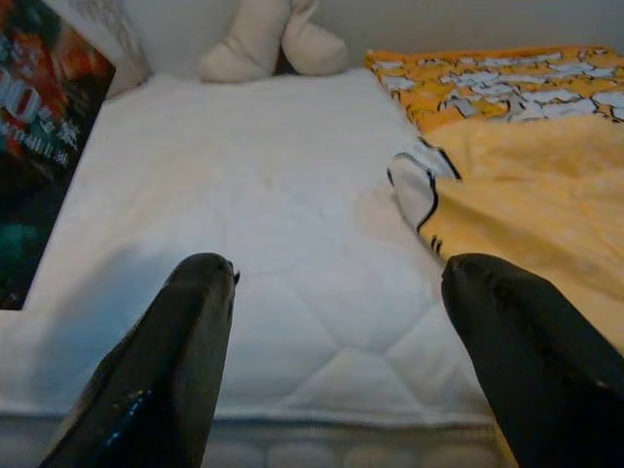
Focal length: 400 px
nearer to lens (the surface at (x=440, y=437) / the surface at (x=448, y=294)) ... The surface at (x=448, y=294).
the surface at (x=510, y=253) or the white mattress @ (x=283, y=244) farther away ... The white mattress @ (x=283, y=244).
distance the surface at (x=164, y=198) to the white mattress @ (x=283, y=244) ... 205 millimeters.
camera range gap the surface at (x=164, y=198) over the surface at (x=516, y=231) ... 195 millimeters.
